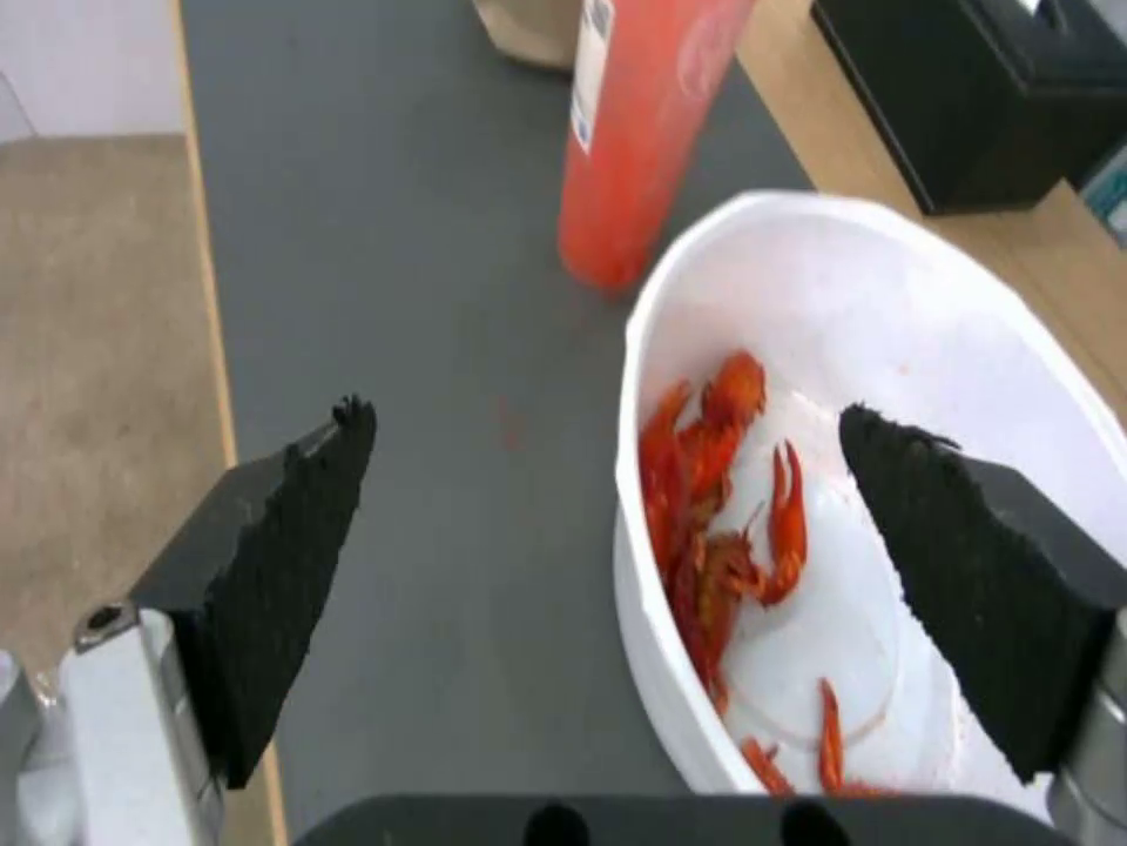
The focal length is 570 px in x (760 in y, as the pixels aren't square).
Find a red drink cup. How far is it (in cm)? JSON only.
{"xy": [655, 56], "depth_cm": 23.5}
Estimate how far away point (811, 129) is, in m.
0.45
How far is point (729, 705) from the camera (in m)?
0.26
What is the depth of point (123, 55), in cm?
111.4
